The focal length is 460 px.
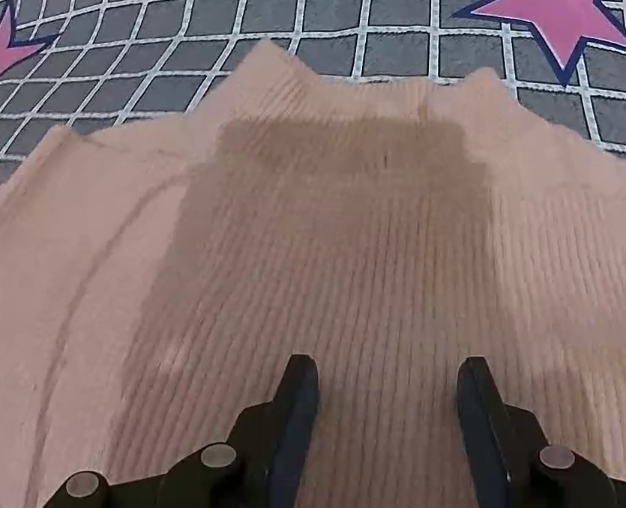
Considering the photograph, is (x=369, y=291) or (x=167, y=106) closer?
(x=369, y=291)

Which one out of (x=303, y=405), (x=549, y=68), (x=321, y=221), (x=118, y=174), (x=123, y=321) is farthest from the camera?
(x=549, y=68)

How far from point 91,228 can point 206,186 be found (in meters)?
0.049

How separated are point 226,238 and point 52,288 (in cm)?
6.7

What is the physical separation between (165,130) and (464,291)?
6.14 inches

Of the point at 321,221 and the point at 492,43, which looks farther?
the point at 492,43

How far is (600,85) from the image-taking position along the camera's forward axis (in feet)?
0.678

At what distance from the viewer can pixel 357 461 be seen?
109 mm

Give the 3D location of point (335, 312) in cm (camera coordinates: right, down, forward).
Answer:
(0.7, 1.7, 13.8)

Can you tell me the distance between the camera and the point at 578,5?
22.6cm

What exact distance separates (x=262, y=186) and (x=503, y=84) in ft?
0.422

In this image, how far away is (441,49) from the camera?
0.235 m

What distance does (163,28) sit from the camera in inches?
11.45

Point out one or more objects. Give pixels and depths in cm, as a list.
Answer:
- pink sweater (379, 268): 14.8 cm

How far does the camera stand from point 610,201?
0.515 feet

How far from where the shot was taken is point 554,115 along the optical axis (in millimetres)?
205

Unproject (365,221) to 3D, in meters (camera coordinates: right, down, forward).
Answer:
(0.018, -0.011, 0.162)

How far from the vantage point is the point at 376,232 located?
0.517 ft
